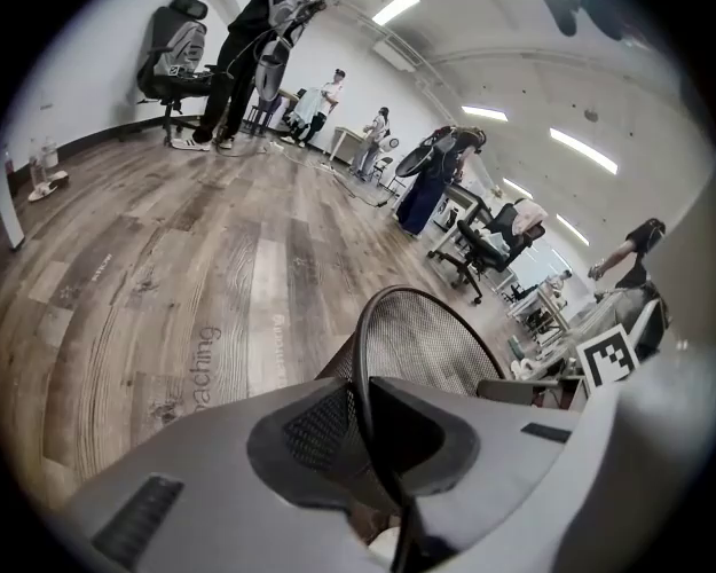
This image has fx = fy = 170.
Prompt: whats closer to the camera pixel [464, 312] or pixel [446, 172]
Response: Pixel [464, 312].

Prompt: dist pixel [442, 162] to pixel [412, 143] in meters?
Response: 3.65 meters.

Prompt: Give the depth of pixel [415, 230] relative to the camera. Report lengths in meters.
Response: 1.79 meters.

